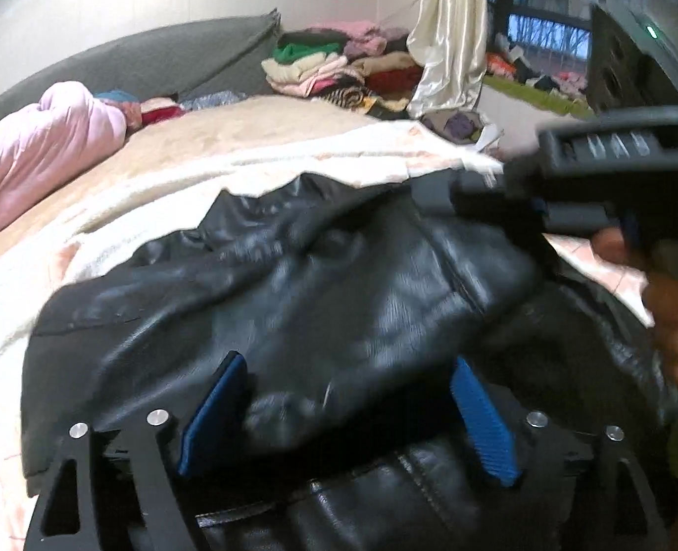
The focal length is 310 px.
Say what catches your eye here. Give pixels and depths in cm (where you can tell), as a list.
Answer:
- cream curtain (444, 38): 136.0 cm
- grey headboard (148, 58): 118.9 cm
- pink duvet (24, 155)
- black leather jacket (296, 285)

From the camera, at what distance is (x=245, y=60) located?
1.504 metres

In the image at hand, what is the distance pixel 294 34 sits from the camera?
131.1 centimetres

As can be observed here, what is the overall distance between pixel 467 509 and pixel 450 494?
0.013 meters

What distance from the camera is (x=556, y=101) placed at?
45.88 inches

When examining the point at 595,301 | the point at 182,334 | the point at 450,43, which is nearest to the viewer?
the point at 182,334

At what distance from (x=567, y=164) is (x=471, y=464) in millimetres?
150

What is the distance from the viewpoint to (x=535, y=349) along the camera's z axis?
7.53 inches

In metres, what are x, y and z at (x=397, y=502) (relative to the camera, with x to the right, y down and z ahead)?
(0.028, 0.110, 0.116)

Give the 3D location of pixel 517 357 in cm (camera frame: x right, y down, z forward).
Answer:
(12.8, 5.9, 18.6)

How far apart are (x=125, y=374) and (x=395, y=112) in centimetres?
182.0

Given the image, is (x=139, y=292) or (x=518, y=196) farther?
(x=139, y=292)

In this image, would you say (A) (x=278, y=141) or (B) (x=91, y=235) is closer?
(B) (x=91, y=235)

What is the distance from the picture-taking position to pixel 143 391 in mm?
129

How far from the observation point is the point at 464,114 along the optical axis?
4.684 ft

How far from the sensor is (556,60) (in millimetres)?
1321

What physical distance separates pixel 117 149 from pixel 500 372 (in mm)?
1218

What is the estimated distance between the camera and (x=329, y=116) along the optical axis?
935mm
